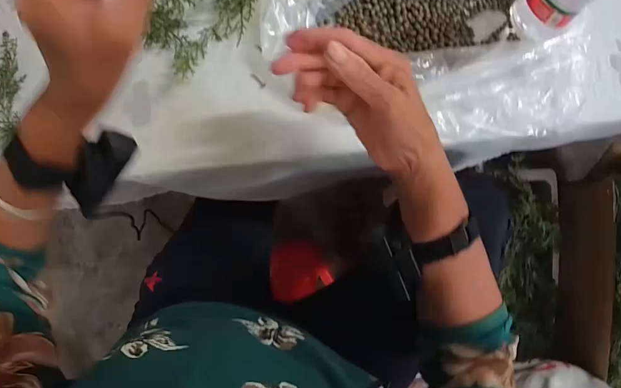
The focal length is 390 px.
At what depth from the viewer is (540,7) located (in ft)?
1.026

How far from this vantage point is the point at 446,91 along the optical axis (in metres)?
0.374

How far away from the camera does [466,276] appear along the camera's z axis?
0.319 metres

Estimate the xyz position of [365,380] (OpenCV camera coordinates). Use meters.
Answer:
(0.051, 0.163, 0.305)

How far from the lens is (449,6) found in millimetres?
388

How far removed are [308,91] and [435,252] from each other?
0.171 m

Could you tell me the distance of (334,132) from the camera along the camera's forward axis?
0.382 metres

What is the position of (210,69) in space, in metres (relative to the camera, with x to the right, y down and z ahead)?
(-0.107, -0.133, 0.388)

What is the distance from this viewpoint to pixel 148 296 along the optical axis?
525 mm

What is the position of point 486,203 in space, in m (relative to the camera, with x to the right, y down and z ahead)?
(0.199, 0.013, 0.400)

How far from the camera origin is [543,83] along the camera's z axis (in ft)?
1.248

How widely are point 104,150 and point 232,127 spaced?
6.10 inches

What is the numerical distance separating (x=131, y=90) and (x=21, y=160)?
20.8 centimetres

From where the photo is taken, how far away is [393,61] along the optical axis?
26.2cm

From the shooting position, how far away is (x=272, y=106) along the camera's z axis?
0.379 meters
